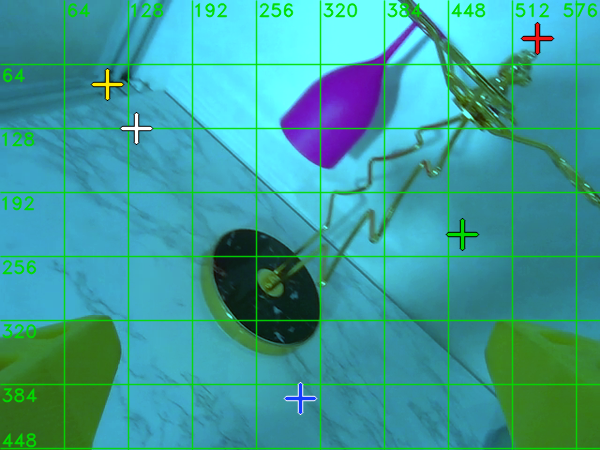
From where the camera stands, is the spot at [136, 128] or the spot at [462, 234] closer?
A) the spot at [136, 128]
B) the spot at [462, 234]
A) the spot at [136, 128]
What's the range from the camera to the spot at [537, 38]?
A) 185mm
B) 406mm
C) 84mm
B) 406mm
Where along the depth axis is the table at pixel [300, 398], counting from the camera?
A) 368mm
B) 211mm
A) 368mm
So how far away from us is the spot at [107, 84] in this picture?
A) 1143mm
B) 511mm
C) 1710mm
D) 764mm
B) 511mm
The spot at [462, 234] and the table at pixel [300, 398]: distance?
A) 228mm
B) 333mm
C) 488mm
B) 333mm
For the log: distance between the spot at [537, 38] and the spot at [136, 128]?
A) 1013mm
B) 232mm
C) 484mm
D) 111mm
C) 484mm
